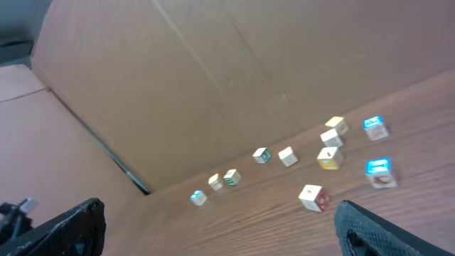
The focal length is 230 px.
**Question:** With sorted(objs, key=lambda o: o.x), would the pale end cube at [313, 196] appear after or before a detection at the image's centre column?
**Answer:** After

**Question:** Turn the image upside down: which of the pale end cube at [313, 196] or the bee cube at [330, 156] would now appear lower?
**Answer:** The bee cube

